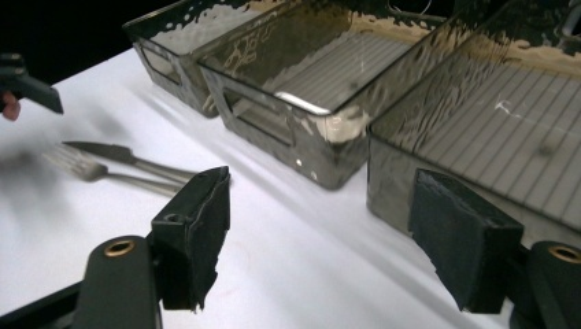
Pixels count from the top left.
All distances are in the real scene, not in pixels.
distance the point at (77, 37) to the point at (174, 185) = 43 cm
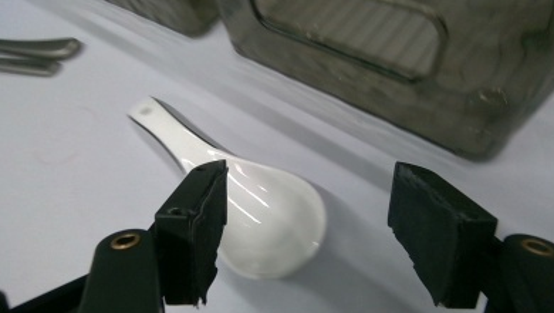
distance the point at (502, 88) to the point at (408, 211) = 5 cm
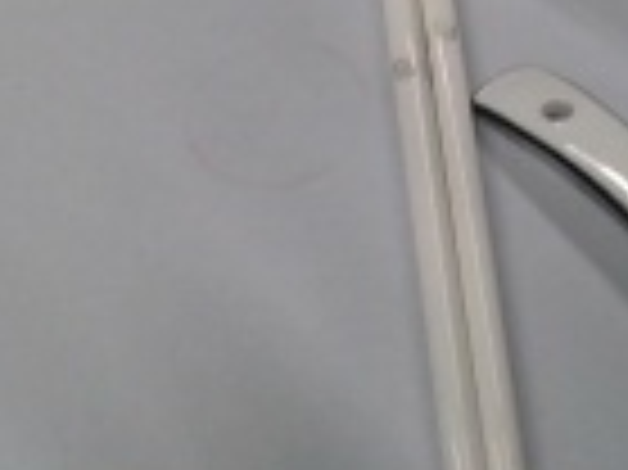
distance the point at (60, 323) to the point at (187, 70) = 6 cm
